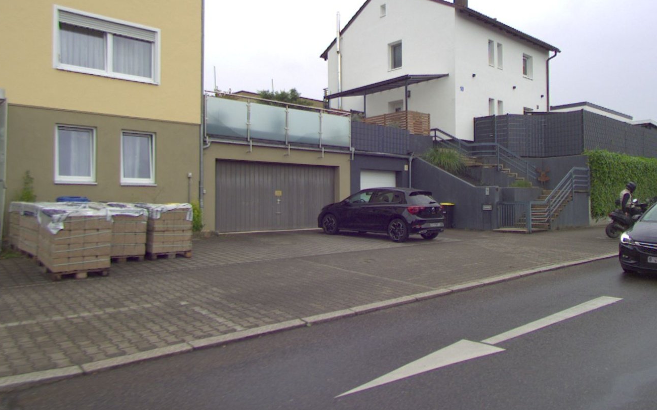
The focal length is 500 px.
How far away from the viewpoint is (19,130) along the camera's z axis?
11.4m

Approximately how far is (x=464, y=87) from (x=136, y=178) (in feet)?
50.4

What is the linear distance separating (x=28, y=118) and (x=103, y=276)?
5.78 meters

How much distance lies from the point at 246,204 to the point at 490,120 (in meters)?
12.6

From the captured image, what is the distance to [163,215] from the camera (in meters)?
9.55

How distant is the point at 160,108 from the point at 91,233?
6.43m

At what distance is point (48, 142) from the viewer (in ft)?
38.7

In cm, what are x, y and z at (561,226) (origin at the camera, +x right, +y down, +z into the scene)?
(852, 76, 1832)

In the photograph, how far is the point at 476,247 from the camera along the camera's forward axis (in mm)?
12407

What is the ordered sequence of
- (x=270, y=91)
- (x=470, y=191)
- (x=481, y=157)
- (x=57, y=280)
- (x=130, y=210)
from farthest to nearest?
(x=270, y=91)
(x=481, y=157)
(x=470, y=191)
(x=130, y=210)
(x=57, y=280)

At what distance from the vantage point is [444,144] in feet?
66.8

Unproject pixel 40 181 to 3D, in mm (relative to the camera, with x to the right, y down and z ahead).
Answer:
(-6659, -524, 11686)

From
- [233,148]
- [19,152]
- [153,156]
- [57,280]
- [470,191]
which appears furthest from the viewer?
[470,191]

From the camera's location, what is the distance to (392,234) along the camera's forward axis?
539 inches

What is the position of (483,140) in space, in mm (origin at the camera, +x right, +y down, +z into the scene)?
(7153, -2883, 22969)

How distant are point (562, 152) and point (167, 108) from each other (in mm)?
16519

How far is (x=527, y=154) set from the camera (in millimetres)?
22212

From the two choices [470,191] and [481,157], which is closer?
[470,191]

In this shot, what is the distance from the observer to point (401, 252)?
11.2m

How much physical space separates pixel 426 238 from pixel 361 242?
2.43 meters

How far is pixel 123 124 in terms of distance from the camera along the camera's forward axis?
12.9 metres

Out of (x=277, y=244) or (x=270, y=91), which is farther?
(x=270, y=91)

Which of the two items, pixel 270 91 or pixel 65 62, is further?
pixel 270 91
